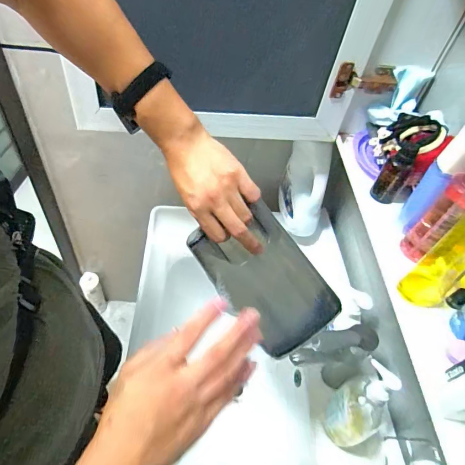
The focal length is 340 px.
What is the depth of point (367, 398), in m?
0.51
